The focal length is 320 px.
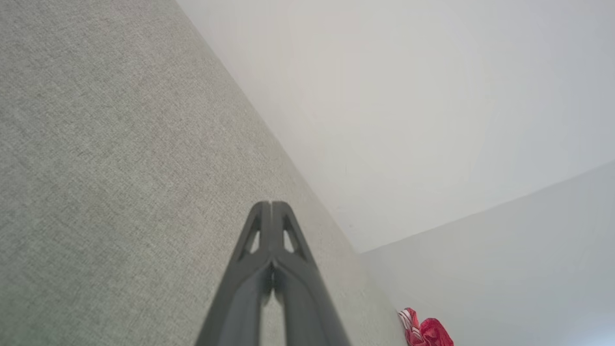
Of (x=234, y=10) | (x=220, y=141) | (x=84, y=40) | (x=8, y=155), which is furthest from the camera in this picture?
(x=234, y=10)

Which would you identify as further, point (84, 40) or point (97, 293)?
point (84, 40)

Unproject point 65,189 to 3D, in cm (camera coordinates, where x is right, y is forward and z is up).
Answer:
(-12.4, 15.1, -0.9)

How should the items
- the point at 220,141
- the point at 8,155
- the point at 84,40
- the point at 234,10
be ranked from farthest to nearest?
the point at 234,10
the point at 220,141
the point at 84,40
the point at 8,155

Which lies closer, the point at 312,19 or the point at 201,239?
the point at 201,239

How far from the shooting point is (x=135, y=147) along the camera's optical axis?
19.8cm

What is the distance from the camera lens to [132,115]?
20.8cm

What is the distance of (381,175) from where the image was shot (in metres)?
0.744

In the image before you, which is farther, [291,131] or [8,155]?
[291,131]

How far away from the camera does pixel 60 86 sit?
6.70 inches

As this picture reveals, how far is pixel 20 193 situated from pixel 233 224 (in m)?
0.142

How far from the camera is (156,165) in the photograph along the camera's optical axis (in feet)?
0.682

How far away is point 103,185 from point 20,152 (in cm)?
4.2

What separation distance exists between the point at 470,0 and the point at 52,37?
0.551 m

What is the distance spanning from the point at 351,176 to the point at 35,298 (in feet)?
2.175

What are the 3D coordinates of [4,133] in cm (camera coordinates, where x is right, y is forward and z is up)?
(-14.6, 13.5, 1.8)

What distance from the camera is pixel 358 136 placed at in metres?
0.678

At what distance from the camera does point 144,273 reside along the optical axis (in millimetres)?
171

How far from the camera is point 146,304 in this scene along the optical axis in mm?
165

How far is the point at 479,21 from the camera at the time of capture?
51.8cm

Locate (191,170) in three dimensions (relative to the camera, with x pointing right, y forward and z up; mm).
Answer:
(-89, 236, 2)

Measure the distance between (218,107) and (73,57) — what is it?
14.9 centimetres

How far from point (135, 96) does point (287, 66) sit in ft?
1.314
